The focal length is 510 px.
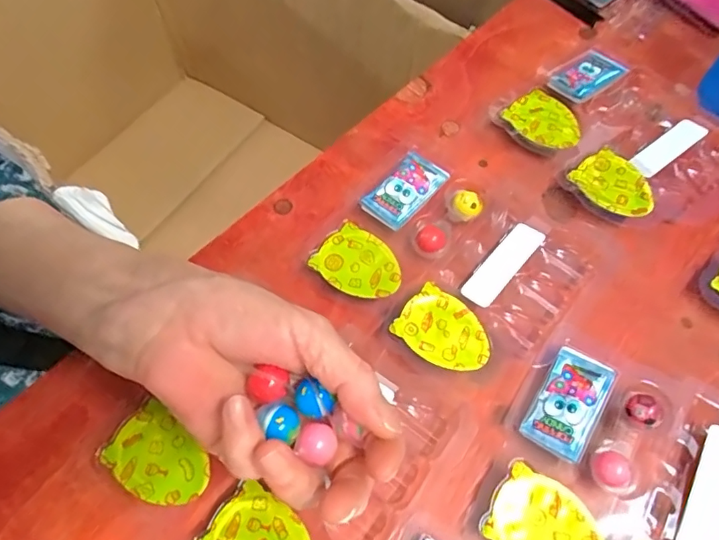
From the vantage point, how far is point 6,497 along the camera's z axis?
0.26 meters

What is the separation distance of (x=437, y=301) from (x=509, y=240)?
2.76 inches

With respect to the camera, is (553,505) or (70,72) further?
(70,72)

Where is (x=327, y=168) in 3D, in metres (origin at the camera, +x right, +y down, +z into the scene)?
(-0.022, -0.070, 0.353)

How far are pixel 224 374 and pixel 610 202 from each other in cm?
26.0

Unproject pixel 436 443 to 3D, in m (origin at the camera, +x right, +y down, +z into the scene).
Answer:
(0.041, 0.092, 0.269)

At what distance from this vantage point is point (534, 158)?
351mm

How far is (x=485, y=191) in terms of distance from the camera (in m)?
0.34

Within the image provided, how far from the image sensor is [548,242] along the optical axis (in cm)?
31.9

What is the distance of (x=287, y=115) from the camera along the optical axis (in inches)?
31.06

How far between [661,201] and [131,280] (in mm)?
331

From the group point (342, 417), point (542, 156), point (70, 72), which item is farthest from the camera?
point (70, 72)

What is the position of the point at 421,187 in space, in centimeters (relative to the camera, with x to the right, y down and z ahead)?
(4.0, -5.3, 32.9)

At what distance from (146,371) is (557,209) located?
25.5cm

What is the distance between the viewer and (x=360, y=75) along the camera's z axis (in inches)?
25.39

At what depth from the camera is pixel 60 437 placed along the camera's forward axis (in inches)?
10.64

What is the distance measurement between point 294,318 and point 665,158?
300mm

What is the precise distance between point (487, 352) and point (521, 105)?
0.19 meters

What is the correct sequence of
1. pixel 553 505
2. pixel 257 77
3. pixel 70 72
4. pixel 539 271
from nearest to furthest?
1. pixel 553 505
2. pixel 539 271
3. pixel 257 77
4. pixel 70 72

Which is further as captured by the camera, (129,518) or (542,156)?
(542,156)

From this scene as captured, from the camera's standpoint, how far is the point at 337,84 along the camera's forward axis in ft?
2.24

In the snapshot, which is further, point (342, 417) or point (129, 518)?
point (129, 518)

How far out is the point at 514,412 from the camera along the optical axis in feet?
0.90
